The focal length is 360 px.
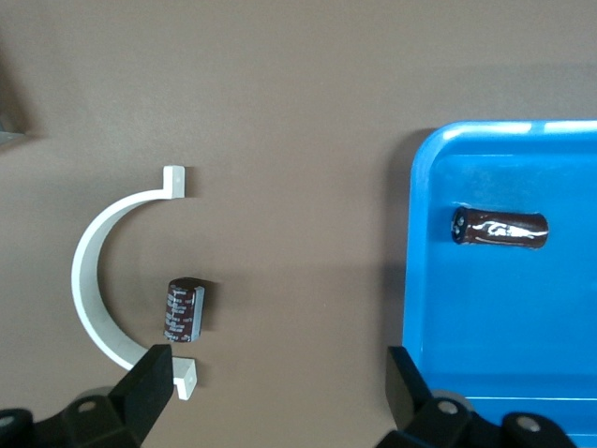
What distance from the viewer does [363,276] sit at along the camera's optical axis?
307 mm

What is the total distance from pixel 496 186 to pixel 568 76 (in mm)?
95

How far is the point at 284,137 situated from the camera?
289 millimetres

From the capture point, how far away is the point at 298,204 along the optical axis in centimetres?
29.8

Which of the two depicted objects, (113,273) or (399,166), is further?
(113,273)

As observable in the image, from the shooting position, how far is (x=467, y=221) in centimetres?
26.7

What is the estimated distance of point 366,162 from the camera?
11.39 inches

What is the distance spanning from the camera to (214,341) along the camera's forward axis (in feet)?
1.06

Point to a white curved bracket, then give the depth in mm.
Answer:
[91,291], 309 mm

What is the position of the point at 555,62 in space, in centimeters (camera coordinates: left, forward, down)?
(-19.3, 26.9, -12.1)

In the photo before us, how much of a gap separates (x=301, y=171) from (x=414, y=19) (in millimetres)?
140

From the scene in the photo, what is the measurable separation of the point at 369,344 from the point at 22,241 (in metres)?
0.32

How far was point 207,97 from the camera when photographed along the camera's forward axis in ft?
0.94

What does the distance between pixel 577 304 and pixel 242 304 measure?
0.28 meters

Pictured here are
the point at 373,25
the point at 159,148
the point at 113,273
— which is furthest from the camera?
the point at 113,273

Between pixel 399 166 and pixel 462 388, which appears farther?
pixel 462 388

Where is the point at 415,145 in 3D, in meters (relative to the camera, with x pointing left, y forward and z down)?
(-0.092, 0.285, -0.062)

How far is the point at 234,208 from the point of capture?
301mm
